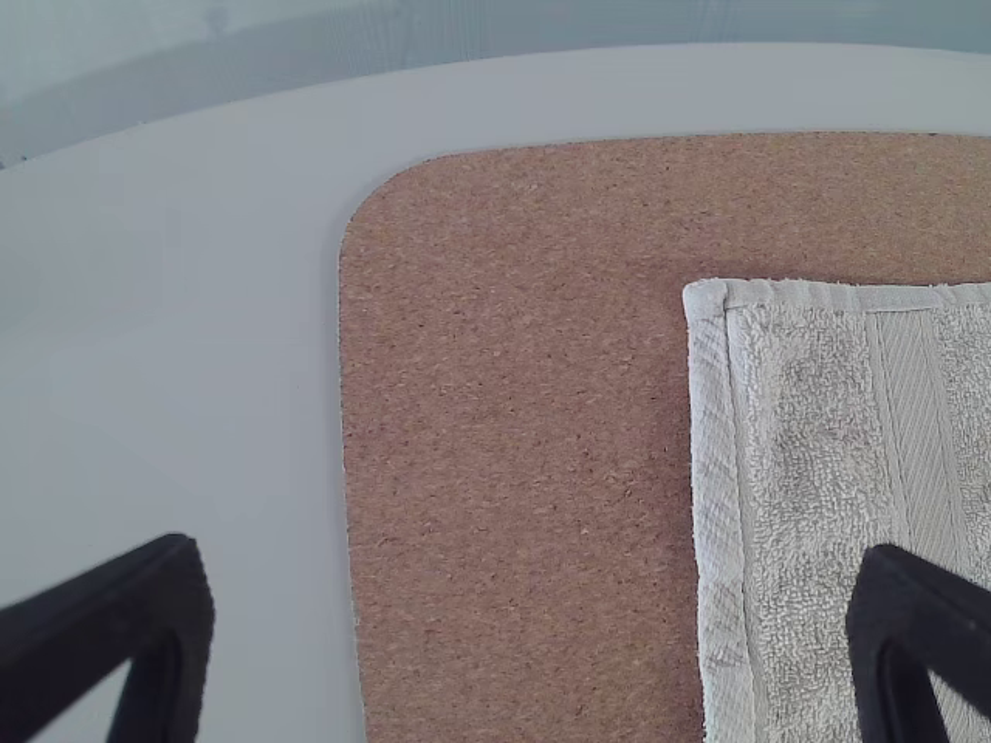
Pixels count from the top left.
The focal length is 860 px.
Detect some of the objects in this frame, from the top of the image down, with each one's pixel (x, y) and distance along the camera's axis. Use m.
1. brown cork mat: [513, 327], 0.255 m
2. white towel: [830, 423], 0.240 m

